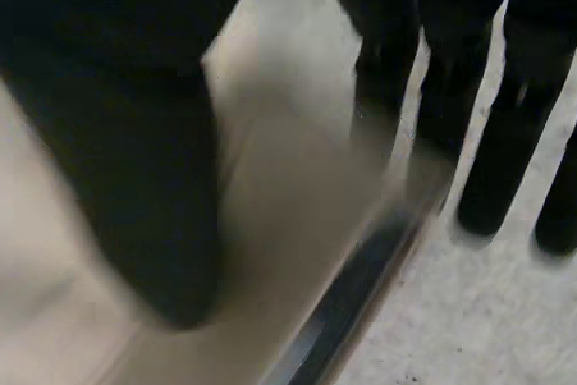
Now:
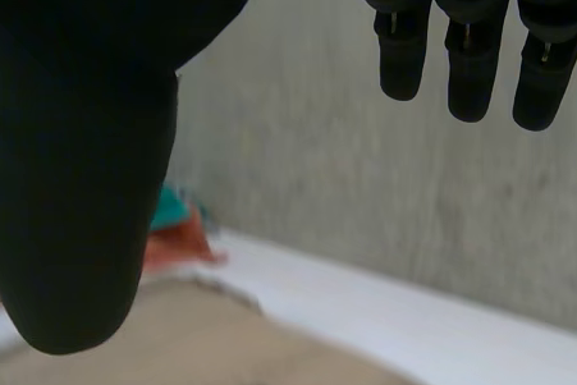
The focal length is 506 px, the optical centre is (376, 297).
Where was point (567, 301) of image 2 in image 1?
out of view
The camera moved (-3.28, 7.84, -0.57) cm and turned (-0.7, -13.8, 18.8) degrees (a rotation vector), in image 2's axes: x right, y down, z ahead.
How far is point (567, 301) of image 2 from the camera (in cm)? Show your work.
Same point in image 1: out of view, so can't triangulate
Estimated depth ≈ 60.4 cm
